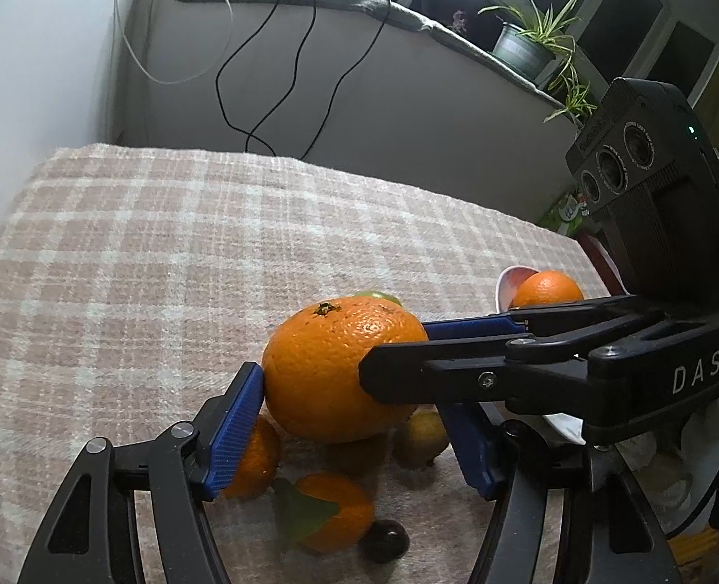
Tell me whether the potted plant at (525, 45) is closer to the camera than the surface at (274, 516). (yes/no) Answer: No.
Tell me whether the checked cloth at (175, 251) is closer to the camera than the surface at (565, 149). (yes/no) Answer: Yes.
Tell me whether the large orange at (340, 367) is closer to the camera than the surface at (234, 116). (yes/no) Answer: Yes.
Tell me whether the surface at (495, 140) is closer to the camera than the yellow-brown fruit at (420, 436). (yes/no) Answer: No.
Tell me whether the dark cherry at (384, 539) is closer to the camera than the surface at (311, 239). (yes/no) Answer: Yes.
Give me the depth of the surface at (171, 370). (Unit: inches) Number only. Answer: 5.3
